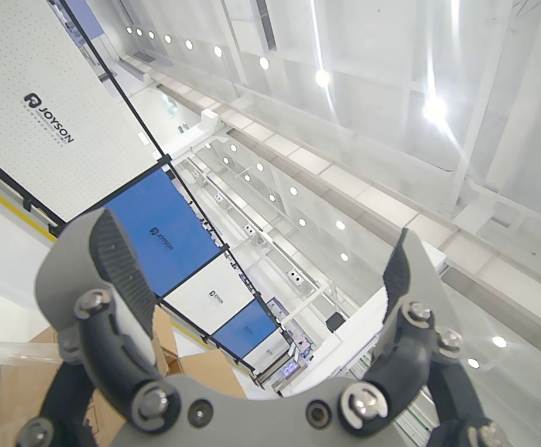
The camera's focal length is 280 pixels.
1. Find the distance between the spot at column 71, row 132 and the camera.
Estimated at 197.6cm.
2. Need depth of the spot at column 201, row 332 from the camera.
Its depth is about 426.7cm.
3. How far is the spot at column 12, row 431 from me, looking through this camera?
About 33.0cm.
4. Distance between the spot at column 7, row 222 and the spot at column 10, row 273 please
Looks like 47.2cm.
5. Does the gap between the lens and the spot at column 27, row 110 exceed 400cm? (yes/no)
No
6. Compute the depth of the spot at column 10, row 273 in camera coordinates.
149.9cm, roughly.
